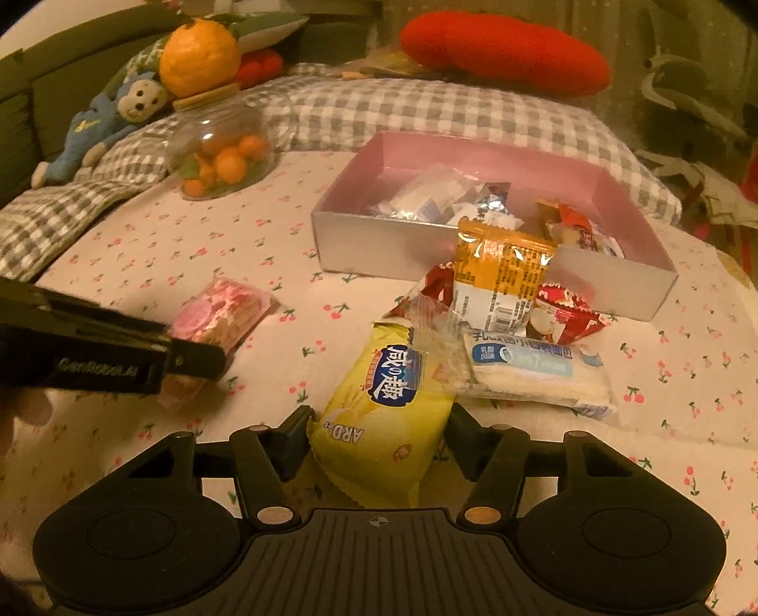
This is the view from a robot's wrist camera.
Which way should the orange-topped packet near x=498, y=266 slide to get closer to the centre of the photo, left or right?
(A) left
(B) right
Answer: (A) left
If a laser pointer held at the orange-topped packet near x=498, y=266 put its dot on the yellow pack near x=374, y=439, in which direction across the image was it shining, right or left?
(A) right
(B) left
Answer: (B) left
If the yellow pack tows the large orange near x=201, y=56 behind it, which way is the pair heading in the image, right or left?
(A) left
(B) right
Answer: (B) right
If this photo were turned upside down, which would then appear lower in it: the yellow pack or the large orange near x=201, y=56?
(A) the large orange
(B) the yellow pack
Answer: (A) the large orange
